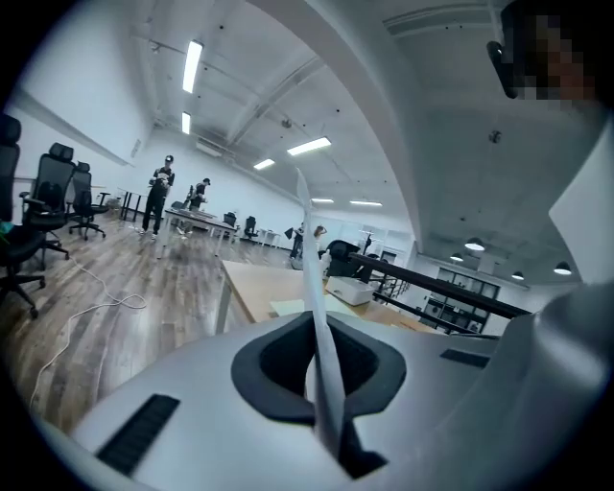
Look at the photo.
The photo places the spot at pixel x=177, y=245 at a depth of 2.50 m.
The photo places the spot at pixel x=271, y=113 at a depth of 2.72 m.
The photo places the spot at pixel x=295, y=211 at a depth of 6.38 m.
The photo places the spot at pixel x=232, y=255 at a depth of 3.45 m.
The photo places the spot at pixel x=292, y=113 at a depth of 2.65 m.
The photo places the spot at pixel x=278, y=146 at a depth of 3.98 m.
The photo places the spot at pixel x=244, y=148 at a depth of 4.36 m.
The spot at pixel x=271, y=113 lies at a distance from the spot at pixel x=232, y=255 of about 3.65 m.
